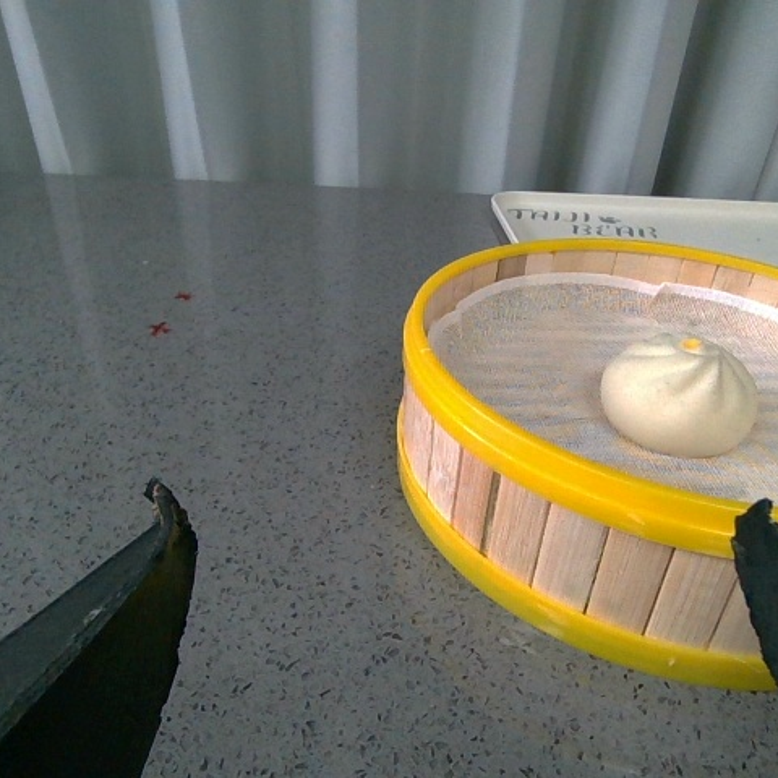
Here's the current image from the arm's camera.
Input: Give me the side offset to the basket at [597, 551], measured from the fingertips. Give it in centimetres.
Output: right by 4.7 centimetres
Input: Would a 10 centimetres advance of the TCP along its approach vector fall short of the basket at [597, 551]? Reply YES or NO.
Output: NO
